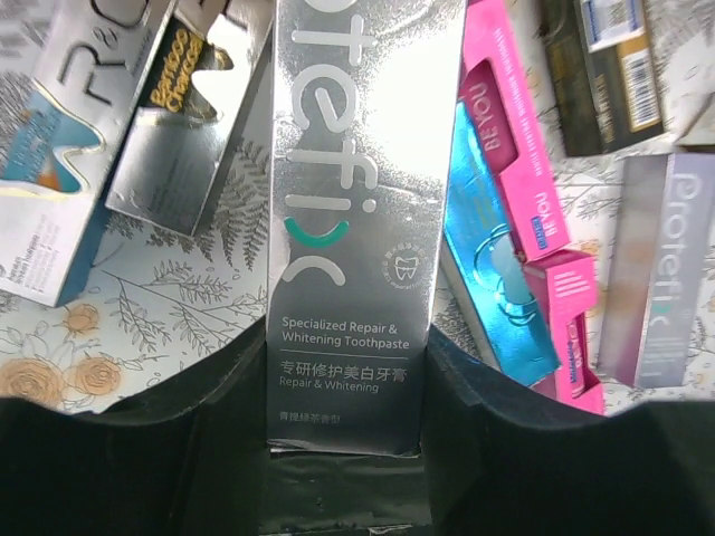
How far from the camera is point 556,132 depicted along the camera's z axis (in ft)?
0.998

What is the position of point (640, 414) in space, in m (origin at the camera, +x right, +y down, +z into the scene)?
(0.023, 0.011, 0.035)

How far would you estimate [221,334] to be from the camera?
0.290 m

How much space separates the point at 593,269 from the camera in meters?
0.295

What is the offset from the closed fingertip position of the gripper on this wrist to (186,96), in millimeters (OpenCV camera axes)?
(-81, -107, 72)

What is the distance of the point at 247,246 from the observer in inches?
11.10

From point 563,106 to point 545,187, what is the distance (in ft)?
0.215

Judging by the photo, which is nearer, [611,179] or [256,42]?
[256,42]

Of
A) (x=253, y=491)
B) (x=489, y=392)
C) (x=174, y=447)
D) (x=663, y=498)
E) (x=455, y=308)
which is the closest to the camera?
(x=663, y=498)

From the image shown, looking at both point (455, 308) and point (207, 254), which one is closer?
point (207, 254)

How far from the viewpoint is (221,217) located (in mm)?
275

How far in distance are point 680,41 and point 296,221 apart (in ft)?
1.158

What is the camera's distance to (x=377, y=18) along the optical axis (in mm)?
102

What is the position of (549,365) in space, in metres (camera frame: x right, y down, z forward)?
(0.132, 0.062, 0.286)

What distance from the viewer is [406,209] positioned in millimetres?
109

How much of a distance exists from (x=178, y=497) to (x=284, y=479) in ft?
0.931

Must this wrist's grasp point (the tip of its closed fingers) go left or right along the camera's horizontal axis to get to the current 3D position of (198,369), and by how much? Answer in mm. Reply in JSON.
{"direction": "left", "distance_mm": 31}

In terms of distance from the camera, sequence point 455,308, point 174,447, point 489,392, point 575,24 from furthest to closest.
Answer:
point 455,308, point 575,24, point 489,392, point 174,447

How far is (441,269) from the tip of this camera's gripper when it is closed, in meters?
0.173

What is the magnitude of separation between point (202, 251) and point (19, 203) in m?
0.097

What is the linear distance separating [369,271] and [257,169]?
18.4cm

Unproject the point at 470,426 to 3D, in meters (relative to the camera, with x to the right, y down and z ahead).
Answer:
(0.020, 0.025, 0.070)

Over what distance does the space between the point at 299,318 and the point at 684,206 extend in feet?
1.000

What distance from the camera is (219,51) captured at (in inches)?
8.62

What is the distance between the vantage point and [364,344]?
0.115m

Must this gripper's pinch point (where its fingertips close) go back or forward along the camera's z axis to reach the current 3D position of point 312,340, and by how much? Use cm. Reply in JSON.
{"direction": "back", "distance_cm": 3.4}

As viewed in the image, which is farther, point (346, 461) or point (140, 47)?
point (346, 461)
